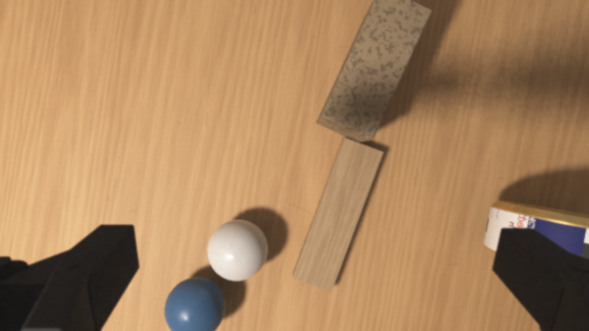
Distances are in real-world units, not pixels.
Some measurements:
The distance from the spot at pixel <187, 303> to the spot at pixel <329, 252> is 10 centimeters.
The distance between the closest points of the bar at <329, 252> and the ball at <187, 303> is 5 centimeters.
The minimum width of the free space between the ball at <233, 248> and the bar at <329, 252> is 2 centimeters.
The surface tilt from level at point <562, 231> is 37 deg.
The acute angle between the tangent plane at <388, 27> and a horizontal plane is 0 deg.
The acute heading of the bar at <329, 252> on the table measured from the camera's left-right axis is 70 deg.
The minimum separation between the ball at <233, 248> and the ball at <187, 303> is 1 centimeter.
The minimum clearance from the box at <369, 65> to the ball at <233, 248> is 8 centimeters.
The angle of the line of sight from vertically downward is 2 deg.
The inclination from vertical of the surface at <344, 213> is 90 deg.
